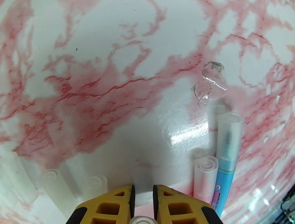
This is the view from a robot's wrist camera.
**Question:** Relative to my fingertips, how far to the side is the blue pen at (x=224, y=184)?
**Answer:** Right: 53 mm.

